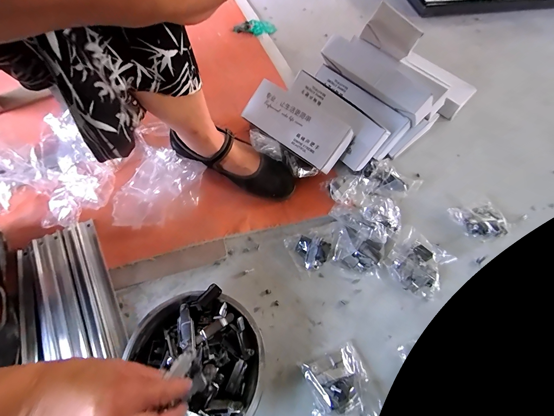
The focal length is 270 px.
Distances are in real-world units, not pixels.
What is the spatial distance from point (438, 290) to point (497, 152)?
0.391m

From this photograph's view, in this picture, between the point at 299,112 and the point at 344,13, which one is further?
the point at 344,13

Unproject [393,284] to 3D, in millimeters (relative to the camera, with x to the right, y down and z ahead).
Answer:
(196, 128, 447)

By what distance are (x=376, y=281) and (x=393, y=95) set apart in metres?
0.322

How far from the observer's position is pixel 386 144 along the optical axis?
0.513 m

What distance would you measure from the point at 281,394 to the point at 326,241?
23.6cm

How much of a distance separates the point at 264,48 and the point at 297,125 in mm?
347

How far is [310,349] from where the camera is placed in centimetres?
39.9

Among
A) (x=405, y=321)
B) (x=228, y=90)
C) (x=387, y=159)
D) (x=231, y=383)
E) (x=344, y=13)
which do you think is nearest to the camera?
(x=231, y=383)

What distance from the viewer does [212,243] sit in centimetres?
46.3

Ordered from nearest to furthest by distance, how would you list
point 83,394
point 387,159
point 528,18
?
point 83,394
point 387,159
point 528,18

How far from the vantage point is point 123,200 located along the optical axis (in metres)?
0.455

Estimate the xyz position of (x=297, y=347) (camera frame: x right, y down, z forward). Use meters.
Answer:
(0.031, 0.211, 0.401)

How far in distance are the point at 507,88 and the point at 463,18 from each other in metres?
0.268

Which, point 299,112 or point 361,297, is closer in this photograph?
point 361,297

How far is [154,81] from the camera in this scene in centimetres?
27.1

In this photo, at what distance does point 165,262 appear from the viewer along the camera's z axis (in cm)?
44.9

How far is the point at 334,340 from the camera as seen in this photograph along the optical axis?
40.6 centimetres

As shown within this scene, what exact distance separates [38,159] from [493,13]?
135.1cm

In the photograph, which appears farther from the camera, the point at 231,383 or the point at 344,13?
the point at 344,13

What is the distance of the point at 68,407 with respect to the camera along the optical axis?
229 mm

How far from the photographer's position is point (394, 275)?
449mm

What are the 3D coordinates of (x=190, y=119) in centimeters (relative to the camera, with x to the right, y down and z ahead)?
(-12.2, -12.4, 37.4)
